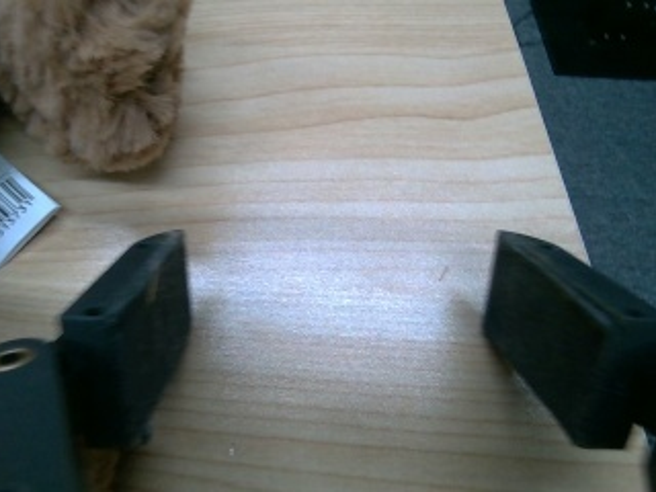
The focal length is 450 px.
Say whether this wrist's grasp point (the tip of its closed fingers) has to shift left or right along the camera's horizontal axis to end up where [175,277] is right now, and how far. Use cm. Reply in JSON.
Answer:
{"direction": "left", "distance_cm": 3.1}

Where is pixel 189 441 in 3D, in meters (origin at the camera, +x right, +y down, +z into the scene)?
(-0.029, 0.041, 0.091)

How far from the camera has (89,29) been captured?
0.08m

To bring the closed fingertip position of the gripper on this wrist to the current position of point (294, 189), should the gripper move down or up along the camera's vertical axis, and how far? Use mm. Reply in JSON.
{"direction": "up", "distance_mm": 22}

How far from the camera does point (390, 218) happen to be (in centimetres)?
12.0

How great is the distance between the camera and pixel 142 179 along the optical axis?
12.0cm

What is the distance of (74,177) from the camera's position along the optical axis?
0.12 metres

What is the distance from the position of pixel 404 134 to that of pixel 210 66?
0.07 meters

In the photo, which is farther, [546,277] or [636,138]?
[636,138]

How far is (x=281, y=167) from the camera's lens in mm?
125

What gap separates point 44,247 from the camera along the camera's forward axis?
0.11 metres

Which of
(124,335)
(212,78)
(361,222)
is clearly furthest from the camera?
(212,78)

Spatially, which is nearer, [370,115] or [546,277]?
[546,277]

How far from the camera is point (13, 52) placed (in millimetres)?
95

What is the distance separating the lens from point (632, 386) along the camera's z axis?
6.6 cm

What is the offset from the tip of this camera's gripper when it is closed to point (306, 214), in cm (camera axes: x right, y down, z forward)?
(-0.8, -1.5, 0.6)

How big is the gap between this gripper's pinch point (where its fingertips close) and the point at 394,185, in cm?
3.1

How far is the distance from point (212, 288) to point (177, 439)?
1.35 inches

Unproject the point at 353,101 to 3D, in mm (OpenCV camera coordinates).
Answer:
(8, -45, 139)

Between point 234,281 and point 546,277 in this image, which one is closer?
point 546,277

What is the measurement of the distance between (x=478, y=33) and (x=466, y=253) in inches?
3.47

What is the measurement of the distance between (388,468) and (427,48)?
0.427 feet

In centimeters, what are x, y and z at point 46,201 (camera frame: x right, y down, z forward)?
(-7.3, -1.1, 11.1)

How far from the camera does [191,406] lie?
0.308 ft

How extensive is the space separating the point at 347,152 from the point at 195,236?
0.05 metres

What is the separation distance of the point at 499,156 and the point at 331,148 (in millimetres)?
49

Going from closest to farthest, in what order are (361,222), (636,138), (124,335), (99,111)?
1. (124,335)
2. (99,111)
3. (361,222)
4. (636,138)
